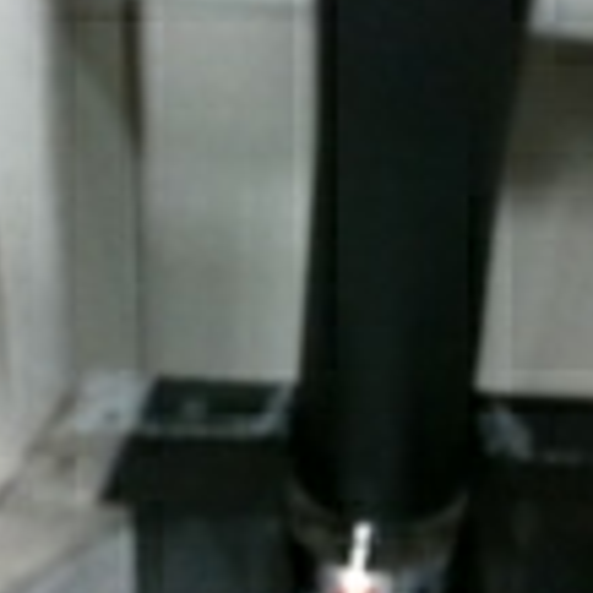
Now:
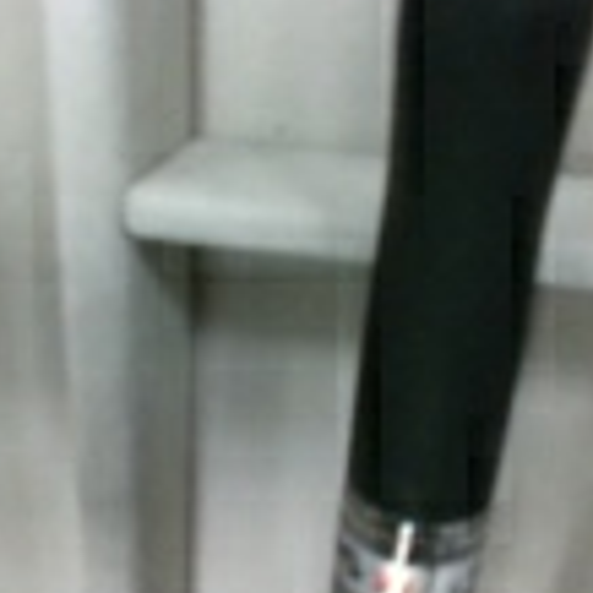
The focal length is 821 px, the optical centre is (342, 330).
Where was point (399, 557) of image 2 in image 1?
moved
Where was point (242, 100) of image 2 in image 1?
out of view
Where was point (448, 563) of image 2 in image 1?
moved
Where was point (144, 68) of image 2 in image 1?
out of view
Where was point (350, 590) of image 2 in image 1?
moved
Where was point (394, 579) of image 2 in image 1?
moved
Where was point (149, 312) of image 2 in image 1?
[77, 101]
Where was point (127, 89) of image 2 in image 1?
out of view
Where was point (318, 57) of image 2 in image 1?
out of view
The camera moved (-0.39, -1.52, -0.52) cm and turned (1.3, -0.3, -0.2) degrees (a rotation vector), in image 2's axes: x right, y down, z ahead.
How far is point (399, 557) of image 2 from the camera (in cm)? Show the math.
Same point in image 1: it moved, so can't triangulate
Depth ≈ 5.9 cm
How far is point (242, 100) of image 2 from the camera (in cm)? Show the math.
Same point in image 1: out of view, so can't triangulate
Depth ≈ 7.4 cm
